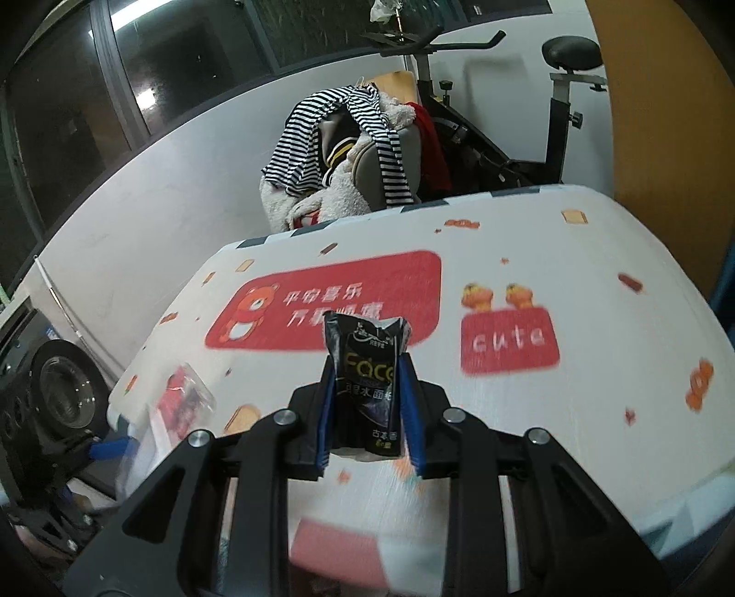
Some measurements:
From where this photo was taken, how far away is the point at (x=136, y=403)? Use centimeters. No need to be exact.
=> 35 centimeters
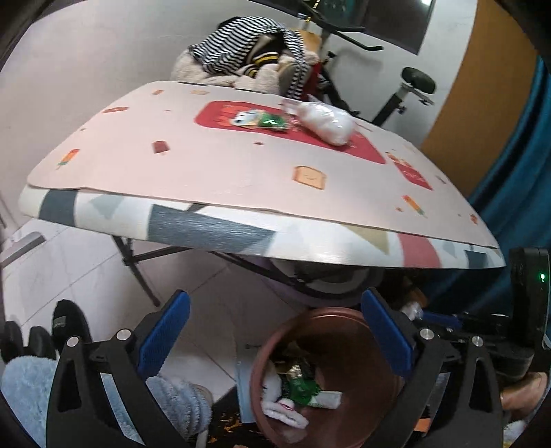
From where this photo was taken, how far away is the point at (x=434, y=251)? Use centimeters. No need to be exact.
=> 23 centimeters
